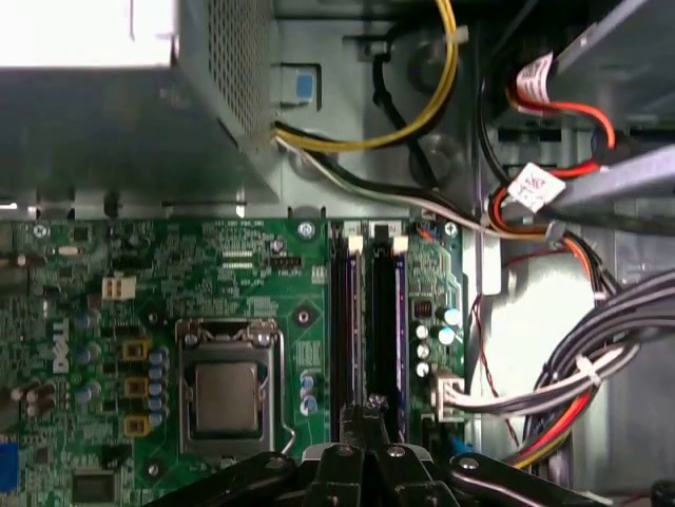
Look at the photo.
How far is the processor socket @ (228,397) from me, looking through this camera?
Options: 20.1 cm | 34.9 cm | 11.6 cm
20.1 cm
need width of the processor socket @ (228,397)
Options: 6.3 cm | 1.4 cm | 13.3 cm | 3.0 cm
3.0 cm
